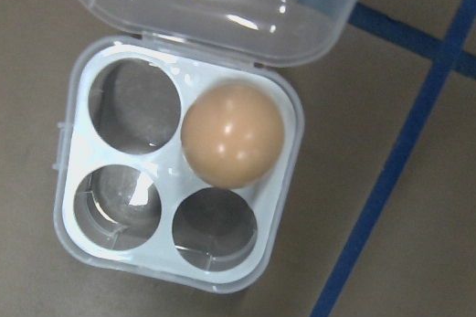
The width across the brown egg works out to 4.1 cm.
Of the brown egg and the small white four-hole tray, the one in front from the camera's view is the brown egg.
